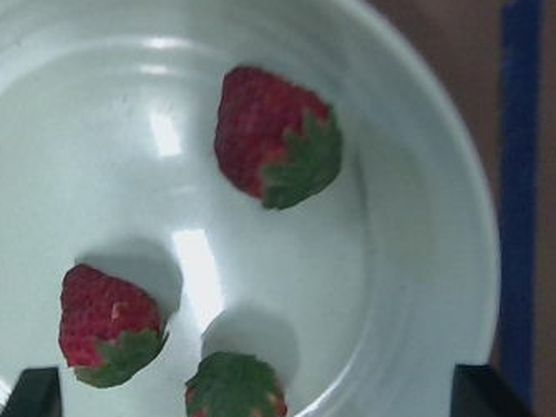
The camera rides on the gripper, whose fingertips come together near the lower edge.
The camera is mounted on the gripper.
(1) What depth would a depth sensor at the camera report for the plate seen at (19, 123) (inches)? Spell it out.
Solution: Ten inches.
(2) Sighting down the gripper, is the plate within 2 inches of that line?
Solution: No.
